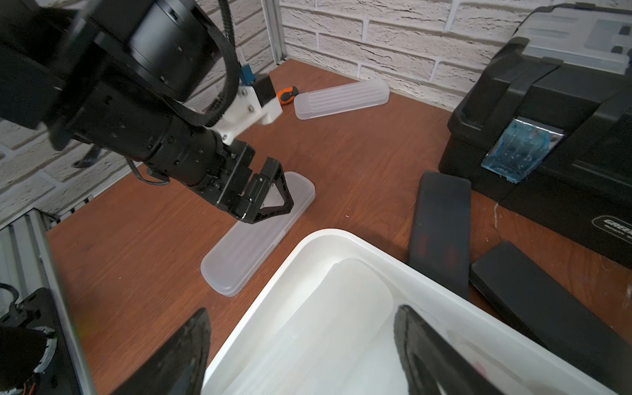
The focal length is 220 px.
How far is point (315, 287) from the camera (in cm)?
28.4
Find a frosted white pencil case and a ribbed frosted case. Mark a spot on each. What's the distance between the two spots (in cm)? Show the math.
Frosted white pencil case: pixel (256, 236), depth ~ 36.2 cm
Ribbed frosted case: pixel (342, 99), depth ~ 52.0 cm
Offset in the image plane ~ 31.9 cm
Depth offset = 52.0 - 36.2 = 15.8 cm
Total distance = sqrt(offset in the image plane**2 + depth offset**2) = sqrt(31.9**2 + 15.8**2) = 35.6 cm
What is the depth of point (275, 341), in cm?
25.0
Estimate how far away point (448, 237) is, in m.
0.302
